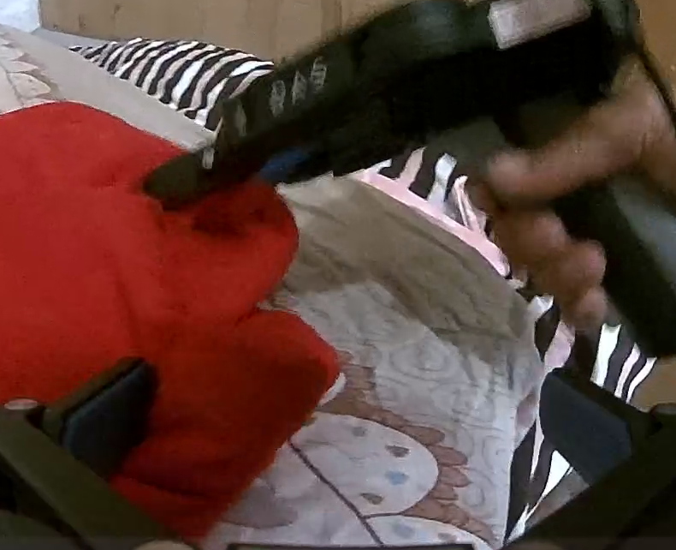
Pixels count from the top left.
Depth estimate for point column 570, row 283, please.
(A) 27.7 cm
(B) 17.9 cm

B

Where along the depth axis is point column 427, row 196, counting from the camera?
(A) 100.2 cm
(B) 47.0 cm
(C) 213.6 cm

B

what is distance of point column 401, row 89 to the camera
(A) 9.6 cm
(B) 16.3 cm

B

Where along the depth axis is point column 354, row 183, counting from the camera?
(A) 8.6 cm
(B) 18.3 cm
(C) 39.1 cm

C

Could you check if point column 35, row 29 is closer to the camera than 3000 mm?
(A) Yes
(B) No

A

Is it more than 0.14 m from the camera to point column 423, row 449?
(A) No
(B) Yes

B

